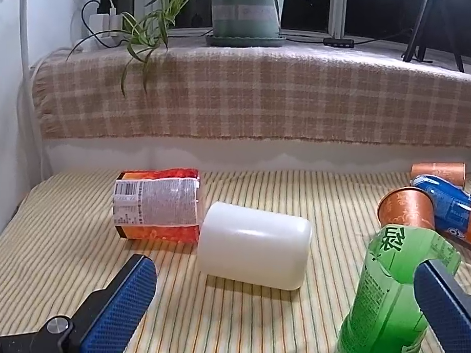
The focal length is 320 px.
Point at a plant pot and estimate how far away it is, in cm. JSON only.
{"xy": [245, 19], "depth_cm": 49.3}
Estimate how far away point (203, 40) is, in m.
0.573
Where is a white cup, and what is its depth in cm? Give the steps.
Location: (248, 245)
Edge pixels: (199, 236), (308, 256)
Apparent size = √((308 − 199)² + (256 − 236)²) = 111 px
True size ≈ 9.6 cm
Distance from the camera = focal length × true size / apparent size = 320 × 9.6 / 111 = 27.7 cm
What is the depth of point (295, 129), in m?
0.483
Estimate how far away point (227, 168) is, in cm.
50.9
